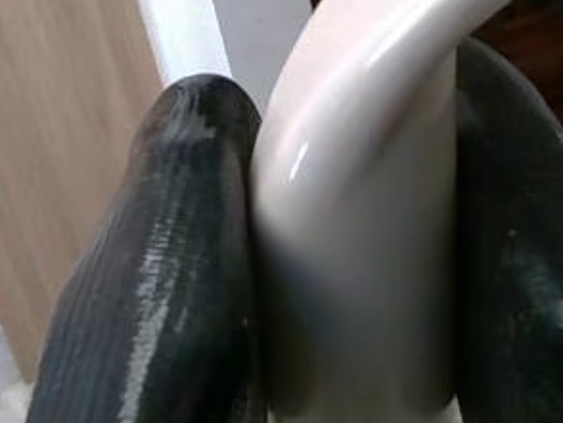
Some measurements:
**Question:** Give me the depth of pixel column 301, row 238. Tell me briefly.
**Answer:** The z-distance from the camera to pixel column 301, row 238 is 67 millimeters.

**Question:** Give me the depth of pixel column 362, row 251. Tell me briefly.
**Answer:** The z-distance from the camera to pixel column 362, row 251 is 66 millimeters.

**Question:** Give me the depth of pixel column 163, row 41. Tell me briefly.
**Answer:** The z-distance from the camera to pixel column 163, row 41 is 1298 millimeters.

